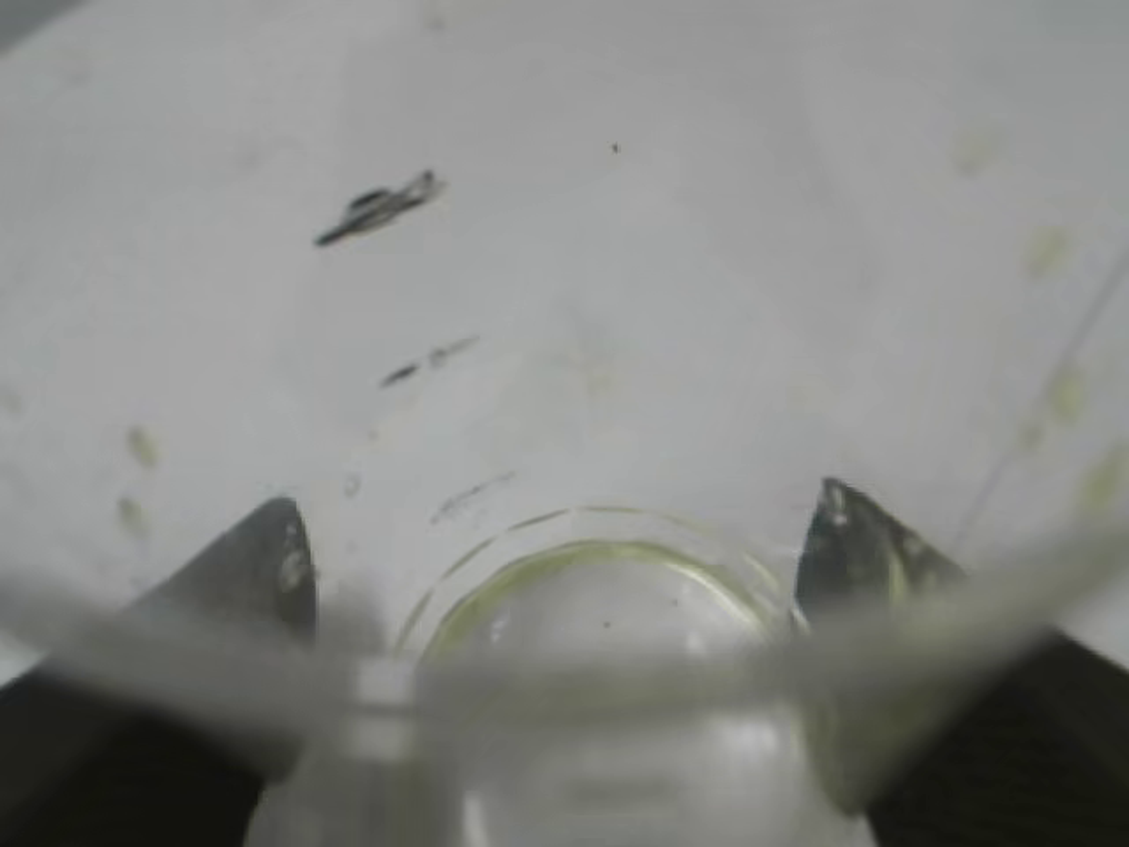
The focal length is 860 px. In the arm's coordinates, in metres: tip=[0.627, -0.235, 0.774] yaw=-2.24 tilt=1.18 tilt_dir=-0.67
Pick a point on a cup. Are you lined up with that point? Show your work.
Cup: at (602, 600)
Spot straight below the gripper: (559, 598)
Gap right in the image ≈ 0.006 m
Gap up in the image ≈ 0.000 m
Image right, in the arm's axes = (cos(yaw), sin(yaw)) = (cos(-2.24), sin(-2.24)) = (-0.620, -0.784)
Image up, in the arm's axes = (-sin(yaw), cos(yaw)) = (0.784, -0.620)
Move = gap right * image right + gap up * image up = 0.006 * (-0.620, -0.784) + 0.000 * (0.784, -0.620) = (-0.004, -0.005) m
Goal = tip + move = (0.627, -0.235) + (-0.004, -0.005) = (0.623, -0.240) m
Length of the move = sqrt((-0.004)^2 + (-0.005)^2) = 0.006 m
Lined up (within 0.02 m)? 0.006 < 0.02, so yes
